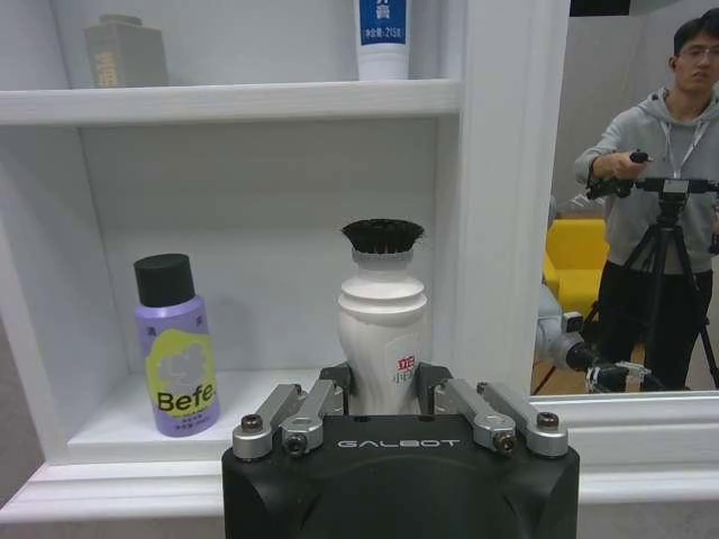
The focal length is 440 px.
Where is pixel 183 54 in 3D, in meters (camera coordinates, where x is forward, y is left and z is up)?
(0.308, 0.126, 0.157)

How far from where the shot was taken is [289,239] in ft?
1.162

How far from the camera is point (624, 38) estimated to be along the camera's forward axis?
3.201 m

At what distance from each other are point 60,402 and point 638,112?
2024mm

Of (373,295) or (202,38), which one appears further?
(202,38)

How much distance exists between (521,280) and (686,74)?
5.920 ft

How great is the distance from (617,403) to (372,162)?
0.770 ft

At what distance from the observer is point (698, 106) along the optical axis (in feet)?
5.115

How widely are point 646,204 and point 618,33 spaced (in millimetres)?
2487

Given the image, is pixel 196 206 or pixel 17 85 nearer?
pixel 17 85

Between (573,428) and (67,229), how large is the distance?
362mm

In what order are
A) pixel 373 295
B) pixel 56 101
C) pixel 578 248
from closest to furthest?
pixel 373 295 → pixel 56 101 → pixel 578 248

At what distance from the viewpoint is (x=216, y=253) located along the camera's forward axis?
1.168 feet

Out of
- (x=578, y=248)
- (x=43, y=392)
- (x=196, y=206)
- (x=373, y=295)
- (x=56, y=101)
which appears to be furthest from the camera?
(x=578, y=248)

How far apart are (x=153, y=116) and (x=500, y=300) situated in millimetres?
216

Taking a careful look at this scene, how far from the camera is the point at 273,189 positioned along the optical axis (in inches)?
13.46

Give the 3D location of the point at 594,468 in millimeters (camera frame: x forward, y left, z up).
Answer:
(274, -146, -121)

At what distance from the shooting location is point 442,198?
310mm

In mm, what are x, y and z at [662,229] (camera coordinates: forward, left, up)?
(1434, -985, 154)

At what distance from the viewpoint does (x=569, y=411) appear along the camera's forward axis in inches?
10.72

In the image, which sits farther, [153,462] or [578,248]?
[578,248]

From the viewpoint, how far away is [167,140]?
33.0 centimetres

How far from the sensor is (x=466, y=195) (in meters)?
0.228
